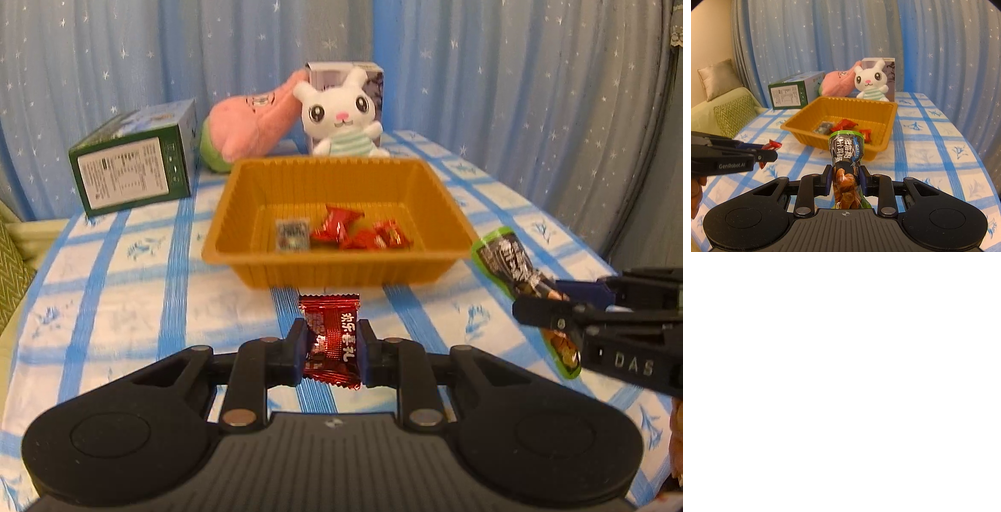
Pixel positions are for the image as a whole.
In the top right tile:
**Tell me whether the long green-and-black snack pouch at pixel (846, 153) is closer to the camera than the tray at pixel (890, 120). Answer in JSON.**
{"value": true}

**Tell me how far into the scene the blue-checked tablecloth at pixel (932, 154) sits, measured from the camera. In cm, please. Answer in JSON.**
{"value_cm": 30.8}

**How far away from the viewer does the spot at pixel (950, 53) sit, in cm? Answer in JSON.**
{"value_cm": 49.7}

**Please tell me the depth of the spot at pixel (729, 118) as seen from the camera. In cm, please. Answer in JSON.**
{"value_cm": 92.4}

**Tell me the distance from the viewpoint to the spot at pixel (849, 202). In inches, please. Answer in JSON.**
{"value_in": 4.6}

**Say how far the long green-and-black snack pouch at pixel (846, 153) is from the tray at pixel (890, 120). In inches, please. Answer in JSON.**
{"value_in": 8.5}

